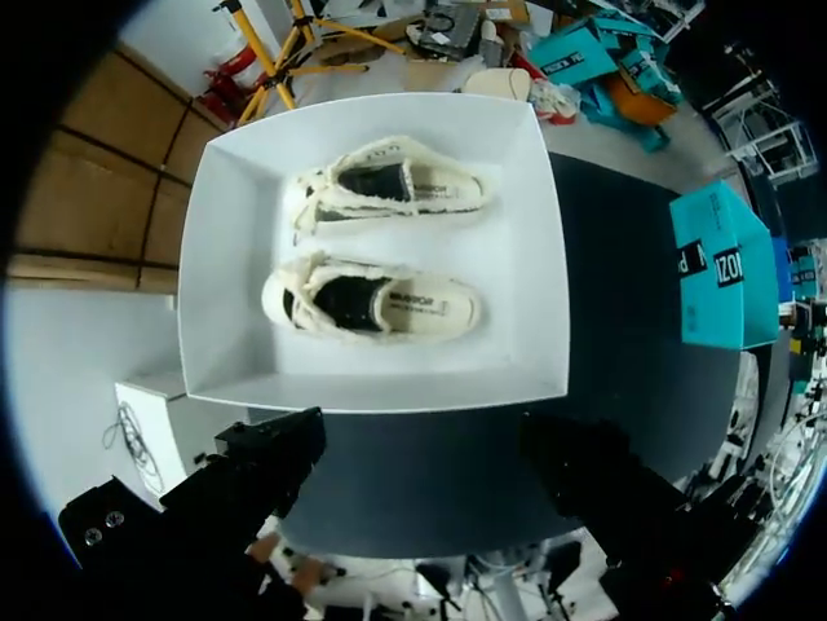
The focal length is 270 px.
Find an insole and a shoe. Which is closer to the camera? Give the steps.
Insole: at (423, 307), depth ~ 31.8 cm
Shoe: at (349, 300), depth ~ 27.8 cm
Depths: 27.8 < 31.8
Closer: shoe
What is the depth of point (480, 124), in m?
0.251
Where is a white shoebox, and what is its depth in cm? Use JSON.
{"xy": [242, 361], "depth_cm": 31.8}
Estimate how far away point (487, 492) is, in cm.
34.9
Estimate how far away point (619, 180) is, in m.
0.345
